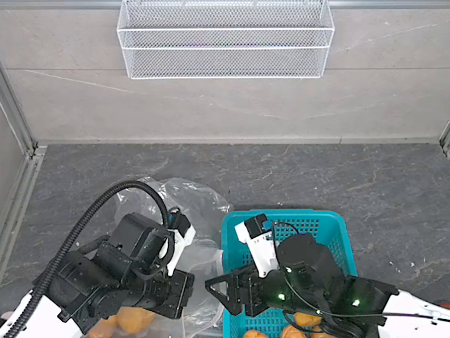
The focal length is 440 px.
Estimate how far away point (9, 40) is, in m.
1.027
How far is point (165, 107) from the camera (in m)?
1.183
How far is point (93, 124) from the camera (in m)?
1.225
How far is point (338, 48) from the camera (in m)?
1.053
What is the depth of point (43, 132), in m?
1.231
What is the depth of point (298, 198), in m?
1.115
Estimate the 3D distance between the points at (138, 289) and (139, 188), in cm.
13.2
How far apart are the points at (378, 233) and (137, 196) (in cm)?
57.9
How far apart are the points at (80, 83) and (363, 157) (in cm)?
77.8
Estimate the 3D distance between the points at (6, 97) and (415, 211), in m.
1.066
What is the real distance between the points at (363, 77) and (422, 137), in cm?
31.8
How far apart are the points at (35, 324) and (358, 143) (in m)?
1.004
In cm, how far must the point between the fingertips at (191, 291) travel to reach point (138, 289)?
17.1
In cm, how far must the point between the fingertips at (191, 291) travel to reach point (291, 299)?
17.6
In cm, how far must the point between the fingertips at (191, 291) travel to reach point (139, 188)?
23.3
